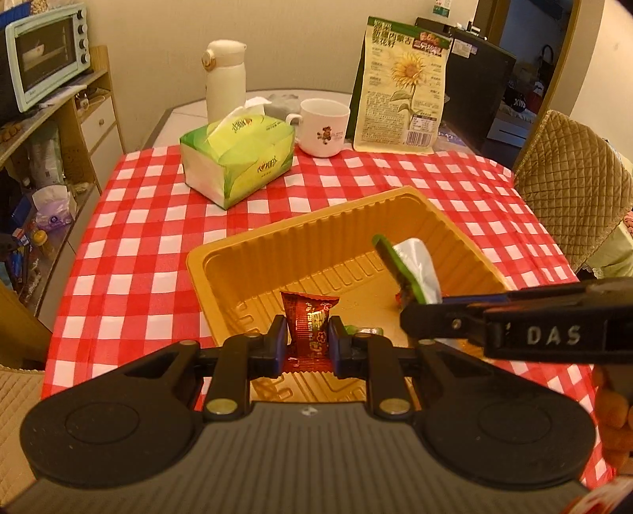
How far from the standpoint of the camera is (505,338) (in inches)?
3.41

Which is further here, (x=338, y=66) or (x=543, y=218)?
(x=338, y=66)

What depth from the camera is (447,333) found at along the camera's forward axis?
119 millimetres

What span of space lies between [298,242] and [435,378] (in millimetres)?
226

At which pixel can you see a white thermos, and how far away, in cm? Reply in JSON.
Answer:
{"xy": [226, 79], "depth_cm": 39.1}

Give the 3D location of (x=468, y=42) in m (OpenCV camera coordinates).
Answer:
(0.523, -0.677, 0.675)

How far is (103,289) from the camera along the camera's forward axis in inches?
10.69

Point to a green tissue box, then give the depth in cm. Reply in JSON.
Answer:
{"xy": [237, 158], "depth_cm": 34.1}

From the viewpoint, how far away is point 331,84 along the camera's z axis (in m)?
1.07

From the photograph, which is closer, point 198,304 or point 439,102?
point 198,304

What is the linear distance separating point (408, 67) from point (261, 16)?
72.2cm

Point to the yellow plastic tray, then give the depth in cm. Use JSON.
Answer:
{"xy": [317, 233], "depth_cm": 29.7}

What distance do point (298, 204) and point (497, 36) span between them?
281.2cm

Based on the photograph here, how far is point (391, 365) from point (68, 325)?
32.7 cm

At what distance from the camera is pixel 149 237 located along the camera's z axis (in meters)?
0.33

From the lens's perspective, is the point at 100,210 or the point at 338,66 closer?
the point at 100,210

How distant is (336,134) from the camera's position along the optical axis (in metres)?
0.45

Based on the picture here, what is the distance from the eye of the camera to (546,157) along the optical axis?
2.302ft

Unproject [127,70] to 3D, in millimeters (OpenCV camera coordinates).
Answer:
(-726, -724, 854)

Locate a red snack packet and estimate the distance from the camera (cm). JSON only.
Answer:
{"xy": [311, 322], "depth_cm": 14.5}

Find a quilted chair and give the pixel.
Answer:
(570, 190)

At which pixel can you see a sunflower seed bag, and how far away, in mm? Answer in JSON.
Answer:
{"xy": [404, 87], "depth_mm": 476}

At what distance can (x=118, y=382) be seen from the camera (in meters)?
0.06
